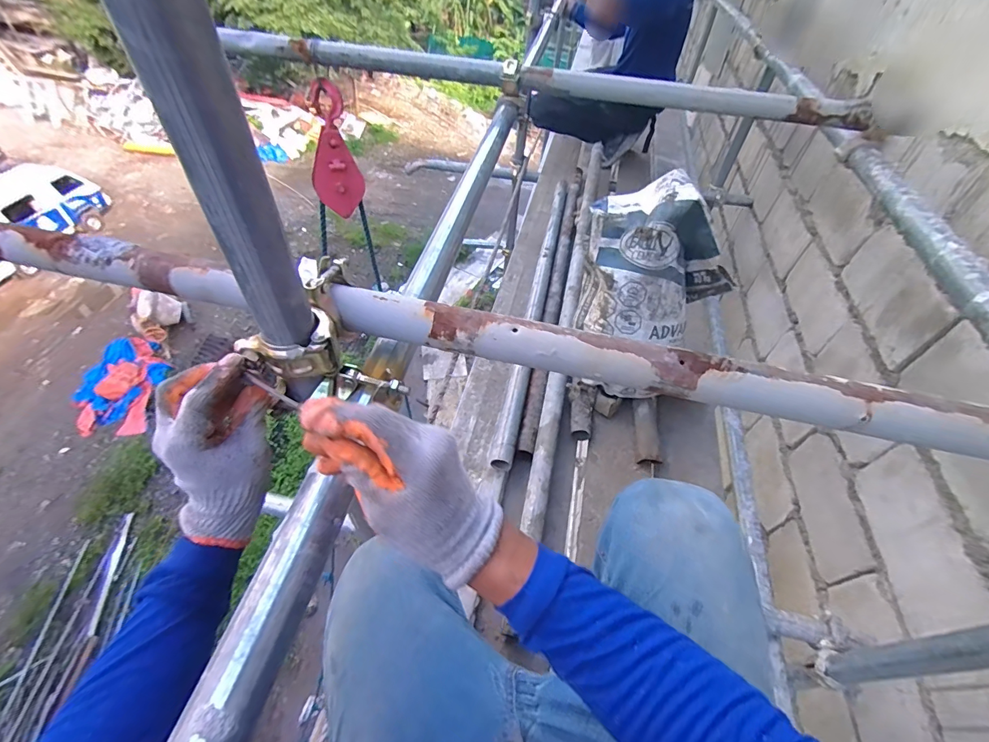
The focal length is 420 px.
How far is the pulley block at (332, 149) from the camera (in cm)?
117.5
